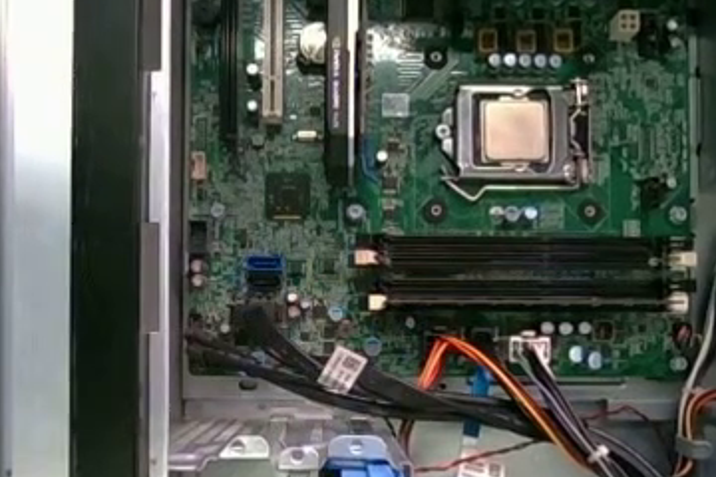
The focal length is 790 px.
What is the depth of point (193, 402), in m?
0.382
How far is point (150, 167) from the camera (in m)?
0.228
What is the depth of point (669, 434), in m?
0.384
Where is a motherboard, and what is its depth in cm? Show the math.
Location: (442, 114)
Endpoints: (192, 122), (691, 134)
Apparent span = √((691 − 192)² + (134 − 122)²) = 499 px
Real span ≈ 24.2 cm
Distance from the camera = focal length × real span / apparent span = 790 × 24.2 / 499 = 38.3 cm
